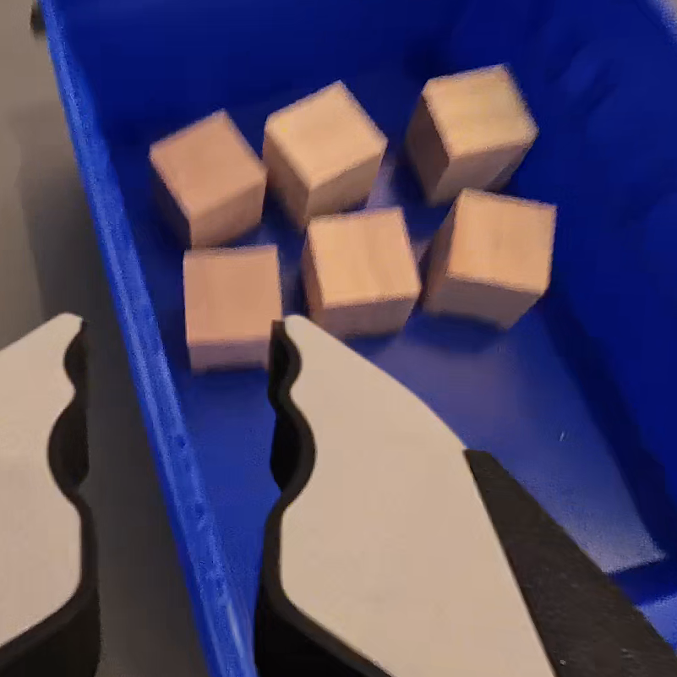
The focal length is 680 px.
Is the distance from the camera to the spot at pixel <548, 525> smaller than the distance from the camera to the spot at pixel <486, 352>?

yes

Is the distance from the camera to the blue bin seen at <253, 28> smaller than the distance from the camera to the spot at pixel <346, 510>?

no

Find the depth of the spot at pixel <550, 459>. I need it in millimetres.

312 mm

